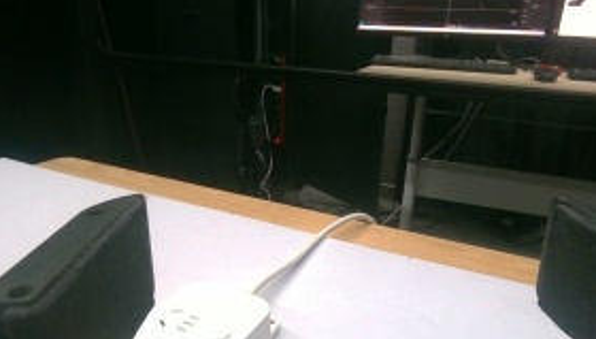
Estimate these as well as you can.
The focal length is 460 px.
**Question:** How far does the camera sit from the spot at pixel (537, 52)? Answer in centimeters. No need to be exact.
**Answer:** About 159 cm from the camera.

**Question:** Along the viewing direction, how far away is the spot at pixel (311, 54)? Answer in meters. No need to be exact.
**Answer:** It's 2.21 m away.

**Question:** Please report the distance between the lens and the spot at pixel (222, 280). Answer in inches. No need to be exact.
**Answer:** 15 in.

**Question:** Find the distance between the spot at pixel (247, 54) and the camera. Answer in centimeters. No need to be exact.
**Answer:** Around 210 cm.

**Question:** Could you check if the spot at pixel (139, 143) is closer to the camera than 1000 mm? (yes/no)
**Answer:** No

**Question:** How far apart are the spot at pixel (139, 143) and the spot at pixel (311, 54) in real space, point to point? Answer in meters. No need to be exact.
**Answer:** Just about 0.93 m.

